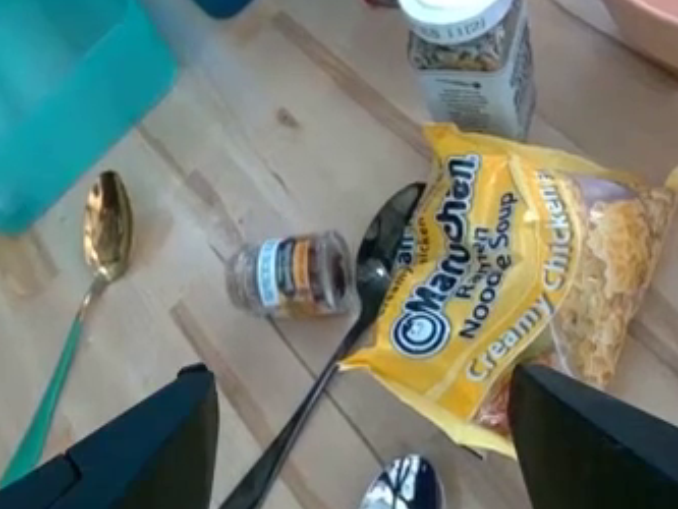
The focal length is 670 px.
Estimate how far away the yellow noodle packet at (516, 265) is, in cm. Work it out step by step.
Physical size ≈ 13.1 cm
Endpoints: (454, 441), (557, 151)
Size in the image = √((557 - 454)² + (441 - 151)²) = 308 px
Distance = focal length × physical size / size in the image = 670 × 13.1 / 308 = 28.5 cm
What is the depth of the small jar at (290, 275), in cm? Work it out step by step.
Physical size ≈ 4.0 cm
Endpoints: (285, 239), (296, 316)
Size in the image = √((296 - 285)² + (316 - 239)²) = 78 px
Distance = focal length × physical size / size in the image = 670 × 4.0 / 78 = 34.4 cm
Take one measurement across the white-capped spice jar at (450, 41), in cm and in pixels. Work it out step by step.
Physical size ≈ 5.0 cm
Endpoints: (409, 49), (527, 28)
Size in the image = √((527 - 409)² + (49 - 28)²) = 120 px
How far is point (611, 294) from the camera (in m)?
0.257
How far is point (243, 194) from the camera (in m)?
0.393
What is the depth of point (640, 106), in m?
0.321
